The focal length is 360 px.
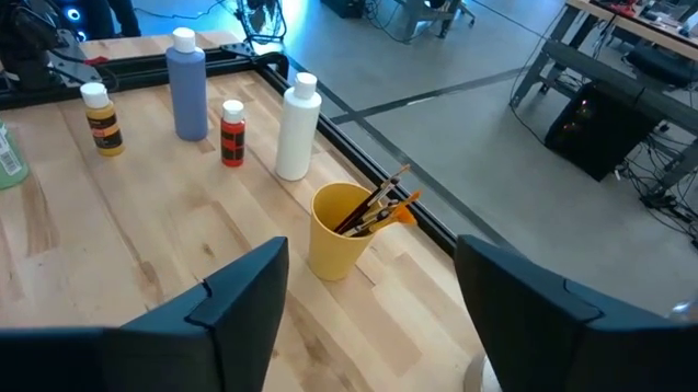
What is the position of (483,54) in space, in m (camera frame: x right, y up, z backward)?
(1.331, 1.403, -3.497)

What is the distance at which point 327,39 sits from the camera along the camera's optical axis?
2.939 metres

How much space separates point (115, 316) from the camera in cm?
35.6

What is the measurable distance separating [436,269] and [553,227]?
177.1 centimetres

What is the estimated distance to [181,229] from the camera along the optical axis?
443mm

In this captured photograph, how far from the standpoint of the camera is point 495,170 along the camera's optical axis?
86.24 inches

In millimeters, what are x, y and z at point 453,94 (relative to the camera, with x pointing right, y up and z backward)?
(803, 784, -2744)

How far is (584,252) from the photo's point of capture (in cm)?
186.4

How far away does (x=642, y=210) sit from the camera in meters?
2.253

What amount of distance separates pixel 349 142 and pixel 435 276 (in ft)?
0.883

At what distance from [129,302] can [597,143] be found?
8.889ft

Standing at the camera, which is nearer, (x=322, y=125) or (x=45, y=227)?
(x=45, y=227)

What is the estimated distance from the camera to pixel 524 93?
9.215 ft

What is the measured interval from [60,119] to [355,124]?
69.17 inches

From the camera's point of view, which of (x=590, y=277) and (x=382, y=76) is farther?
(x=382, y=76)

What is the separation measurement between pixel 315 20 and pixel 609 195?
2696 millimetres

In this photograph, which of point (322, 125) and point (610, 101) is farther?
point (610, 101)

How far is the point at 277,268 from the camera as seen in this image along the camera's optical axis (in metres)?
0.092

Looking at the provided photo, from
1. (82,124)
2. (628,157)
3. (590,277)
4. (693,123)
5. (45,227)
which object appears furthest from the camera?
(628,157)

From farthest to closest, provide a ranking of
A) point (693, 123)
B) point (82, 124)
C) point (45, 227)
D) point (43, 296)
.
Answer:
1. point (693, 123)
2. point (82, 124)
3. point (45, 227)
4. point (43, 296)

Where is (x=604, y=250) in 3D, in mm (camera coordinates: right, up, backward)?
(1375, -292, -1914)

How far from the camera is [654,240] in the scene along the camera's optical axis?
207.4 centimetres

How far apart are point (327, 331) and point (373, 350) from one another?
0.181 feet
